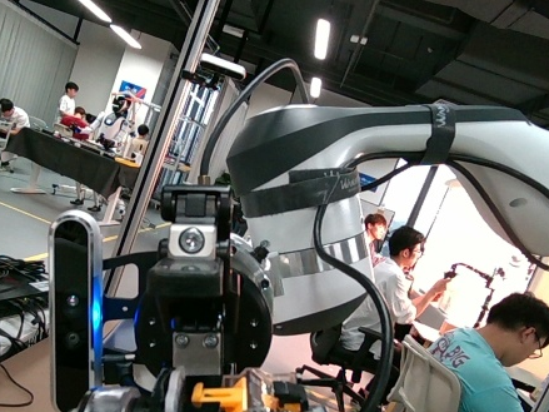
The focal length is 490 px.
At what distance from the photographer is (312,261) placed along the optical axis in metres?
0.419

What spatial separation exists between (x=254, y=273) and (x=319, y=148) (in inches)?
7.59

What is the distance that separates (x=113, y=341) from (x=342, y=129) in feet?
0.902

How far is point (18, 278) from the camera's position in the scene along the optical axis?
1.231 meters

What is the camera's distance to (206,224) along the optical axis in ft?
0.675

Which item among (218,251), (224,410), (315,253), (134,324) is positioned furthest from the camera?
(315,253)

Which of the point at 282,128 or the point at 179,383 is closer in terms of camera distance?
the point at 179,383

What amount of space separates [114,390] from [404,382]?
2.220 m

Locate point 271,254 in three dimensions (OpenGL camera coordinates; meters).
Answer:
(-0.003, -0.043, -0.423)

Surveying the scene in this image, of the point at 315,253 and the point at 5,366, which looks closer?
the point at 315,253

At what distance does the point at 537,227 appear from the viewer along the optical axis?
0.497m

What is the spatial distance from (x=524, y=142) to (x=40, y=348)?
100.6 cm

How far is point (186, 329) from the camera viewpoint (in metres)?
0.227

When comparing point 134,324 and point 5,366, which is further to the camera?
point 5,366

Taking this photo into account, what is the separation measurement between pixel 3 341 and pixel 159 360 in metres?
0.961

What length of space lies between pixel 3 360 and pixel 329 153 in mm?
885

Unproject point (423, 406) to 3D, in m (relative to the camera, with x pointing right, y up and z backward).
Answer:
(0.610, -0.825, -1.992)

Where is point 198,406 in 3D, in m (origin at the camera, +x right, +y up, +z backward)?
(-0.021, -0.056, -0.131)

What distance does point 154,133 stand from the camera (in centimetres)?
133.4

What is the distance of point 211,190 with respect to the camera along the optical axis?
0.219m

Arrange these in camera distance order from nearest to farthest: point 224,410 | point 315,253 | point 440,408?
point 224,410, point 315,253, point 440,408

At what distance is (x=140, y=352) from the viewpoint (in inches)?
8.70

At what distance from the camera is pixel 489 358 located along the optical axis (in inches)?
76.99
